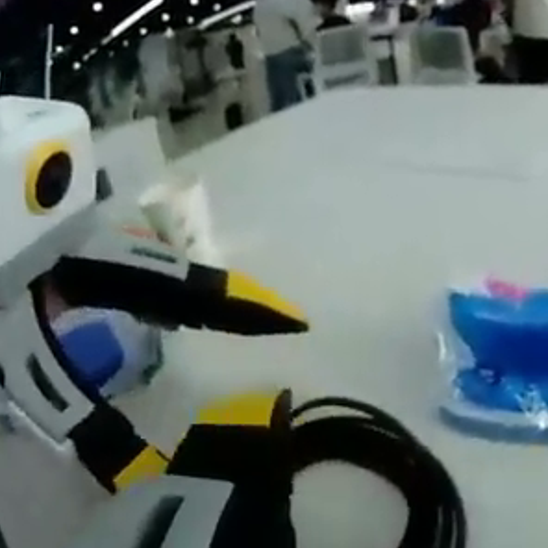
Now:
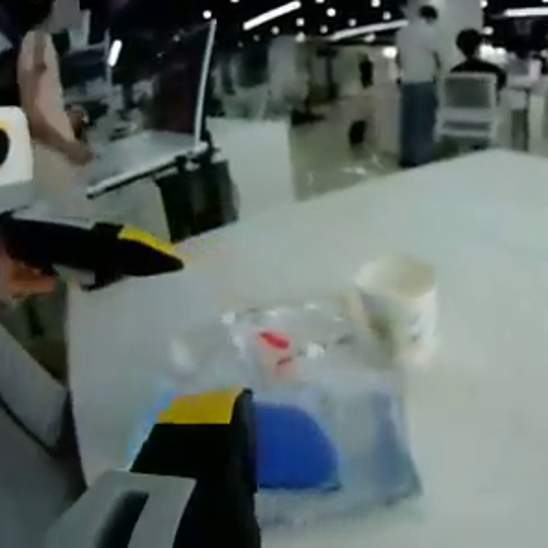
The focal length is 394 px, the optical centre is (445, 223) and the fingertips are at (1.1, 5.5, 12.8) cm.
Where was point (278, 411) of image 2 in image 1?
[91, 331]
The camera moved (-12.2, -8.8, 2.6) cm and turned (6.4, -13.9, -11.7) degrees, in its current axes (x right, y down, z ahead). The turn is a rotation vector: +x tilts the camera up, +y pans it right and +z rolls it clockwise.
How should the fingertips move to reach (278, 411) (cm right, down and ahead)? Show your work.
In image 1: (91, 331)
Lens distortion: too large to triangulate
Depth ~ 25.2 cm
Right of the camera ~ -12.5 cm
Down from the camera ~ 14.1 cm
Offset = (right, down, depth) - fingertips = (-12.5, 14.1, 25.2) - (1.1, 5.5, 12.8) = (-13.6, 8.6, 12.4) cm
Is that point where the fingertips would close? no
